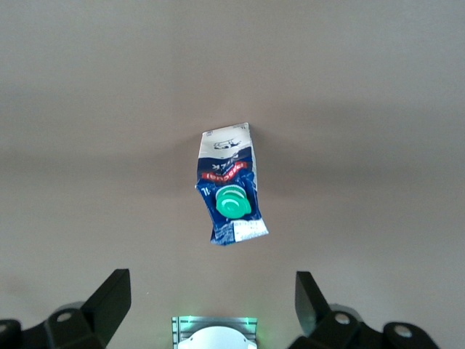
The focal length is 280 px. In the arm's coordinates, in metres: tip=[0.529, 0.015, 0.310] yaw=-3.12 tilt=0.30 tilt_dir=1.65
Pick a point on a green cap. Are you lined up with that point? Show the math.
Green cap: at (233, 205)
Going straight down, the gripper lands at: (219, 177)
Error right in the image ≈ 0.014 m
Error up in the image ≈ -0.017 m
Image right, in the arm's axes = (cos(yaw), sin(yaw)) = (cos(-3.12), sin(-3.12)) = (-1.000, -0.022)
Image up, in the arm's axes = (-sin(yaw), cos(yaw)) = (0.022, -1.000)
Move = error right · image right + error up · image up = 0.014 · (-1.000, -0.022) + (-0.017) · (0.022, -1.000) = (-0.014, 0.017) m
Goal = tip + move = (0.529, 0.015) + (-0.014, 0.017) = (0.515, 0.032) m
Distance to move = √((-0.014)² + 0.017²) = 0.022 m
Lined up (within 0.02 m)? 0.022 ≥ 0.02, so no
